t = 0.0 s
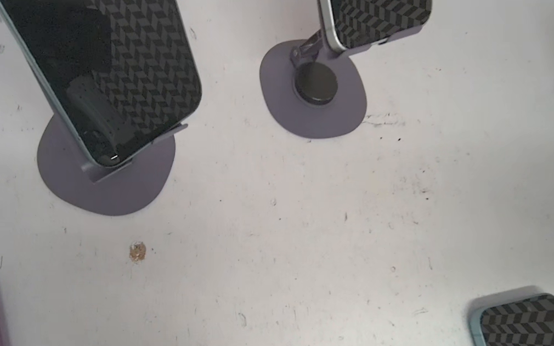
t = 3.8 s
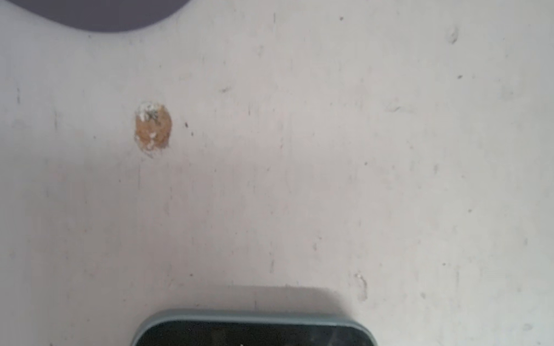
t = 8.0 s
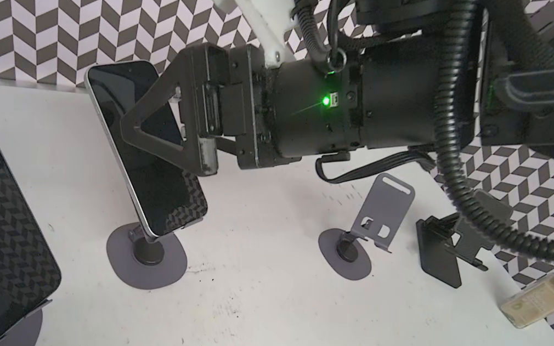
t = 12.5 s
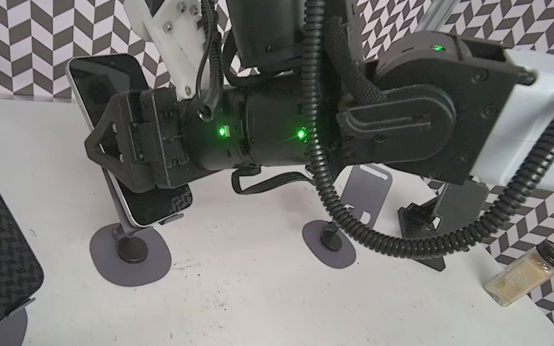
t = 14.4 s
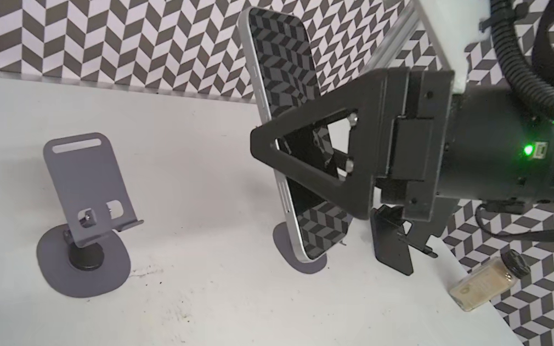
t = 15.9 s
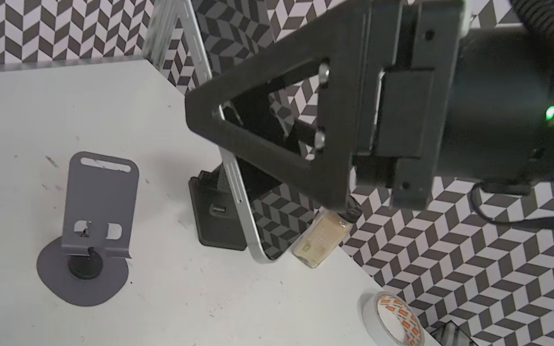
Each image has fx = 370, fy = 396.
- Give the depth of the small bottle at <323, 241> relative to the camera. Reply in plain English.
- Estimated at 515 millimetres.
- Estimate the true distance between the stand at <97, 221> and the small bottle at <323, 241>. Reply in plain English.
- They're about 308 millimetres apart.
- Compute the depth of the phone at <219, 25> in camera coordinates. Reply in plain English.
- Approximately 183 millimetres.
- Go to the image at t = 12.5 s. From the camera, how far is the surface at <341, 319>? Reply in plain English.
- The surface at <341, 319> sits about 446 millimetres away.
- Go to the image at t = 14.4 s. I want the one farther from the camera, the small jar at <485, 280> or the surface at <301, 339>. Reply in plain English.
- The small jar at <485, 280>, by depth.
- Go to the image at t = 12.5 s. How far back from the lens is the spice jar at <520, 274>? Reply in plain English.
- The spice jar at <520, 274> sits about 600 millimetres away.
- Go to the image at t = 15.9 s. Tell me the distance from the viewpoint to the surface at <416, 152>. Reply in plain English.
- The depth is 141 millimetres.
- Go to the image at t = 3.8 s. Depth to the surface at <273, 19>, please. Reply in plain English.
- It's roughly 116 millimetres from the lens.
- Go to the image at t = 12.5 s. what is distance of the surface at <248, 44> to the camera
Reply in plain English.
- The depth is 221 millimetres.
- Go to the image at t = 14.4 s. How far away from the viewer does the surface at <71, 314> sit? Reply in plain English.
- Roughly 290 millimetres.
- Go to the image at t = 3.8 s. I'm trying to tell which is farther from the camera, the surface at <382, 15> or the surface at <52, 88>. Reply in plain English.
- The surface at <382, 15>, it's more distant.
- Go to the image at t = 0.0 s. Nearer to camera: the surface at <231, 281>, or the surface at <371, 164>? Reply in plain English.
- The nearer one is the surface at <231, 281>.
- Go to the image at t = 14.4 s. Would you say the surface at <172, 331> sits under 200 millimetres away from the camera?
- no
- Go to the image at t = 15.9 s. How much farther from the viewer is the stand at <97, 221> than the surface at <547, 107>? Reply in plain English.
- The stand at <97, 221> is 159 millimetres farther back.
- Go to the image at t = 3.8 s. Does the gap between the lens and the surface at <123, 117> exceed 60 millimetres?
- yes
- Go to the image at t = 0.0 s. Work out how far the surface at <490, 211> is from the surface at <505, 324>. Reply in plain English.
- They're about 83 millimetres apart.
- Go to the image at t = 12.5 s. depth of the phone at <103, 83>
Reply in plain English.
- It's about 338 millimetres away.
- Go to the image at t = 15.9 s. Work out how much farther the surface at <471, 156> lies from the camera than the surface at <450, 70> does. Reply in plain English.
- 26 millimetres.
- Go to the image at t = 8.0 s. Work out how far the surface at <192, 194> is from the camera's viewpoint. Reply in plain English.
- I'd estimate 357 millimetres.
